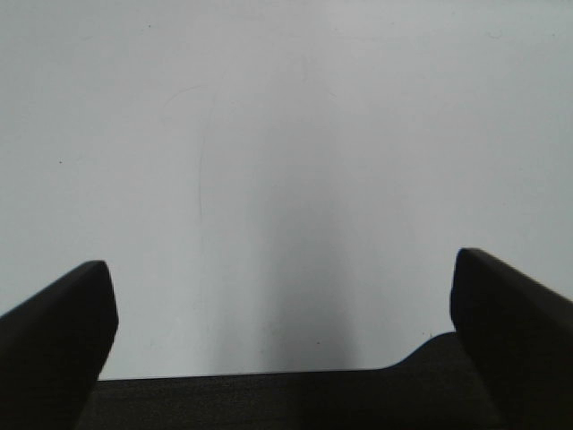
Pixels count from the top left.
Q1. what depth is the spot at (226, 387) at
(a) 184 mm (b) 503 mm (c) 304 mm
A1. (c) 304 mm

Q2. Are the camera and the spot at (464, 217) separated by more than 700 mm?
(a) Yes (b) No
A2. (b) No

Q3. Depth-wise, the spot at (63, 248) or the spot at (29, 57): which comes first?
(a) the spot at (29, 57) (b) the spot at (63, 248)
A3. (b) the spot at (63, 248)

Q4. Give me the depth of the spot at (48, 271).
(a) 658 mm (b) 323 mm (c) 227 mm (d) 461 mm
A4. (b) 323 mm

